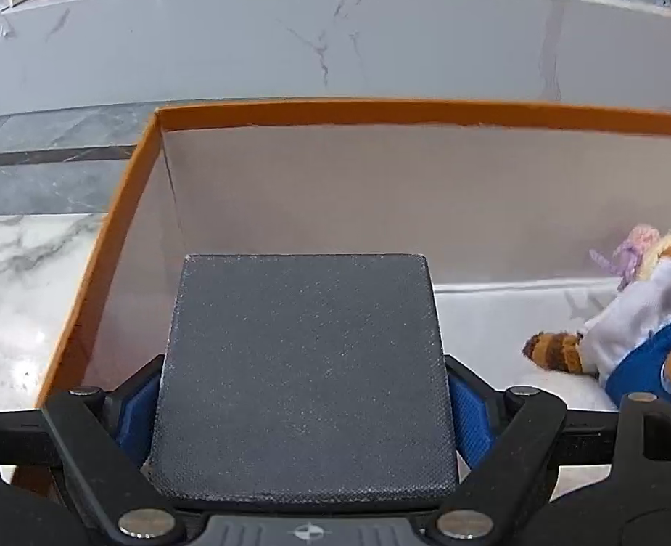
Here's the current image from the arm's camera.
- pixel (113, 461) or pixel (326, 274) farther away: pixel (326, 274)
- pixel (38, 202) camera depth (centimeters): 101
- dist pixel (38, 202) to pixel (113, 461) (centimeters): 112
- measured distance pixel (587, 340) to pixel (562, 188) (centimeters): 10
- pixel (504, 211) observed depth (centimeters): 25
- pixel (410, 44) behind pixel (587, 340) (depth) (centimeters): 99
